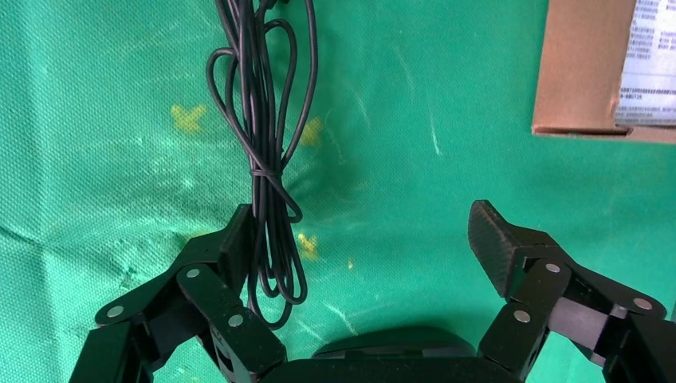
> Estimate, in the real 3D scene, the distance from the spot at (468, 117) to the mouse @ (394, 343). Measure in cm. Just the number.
13.2
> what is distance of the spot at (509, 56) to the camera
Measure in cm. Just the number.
19.0
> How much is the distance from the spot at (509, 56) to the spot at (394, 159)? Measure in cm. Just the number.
8.7
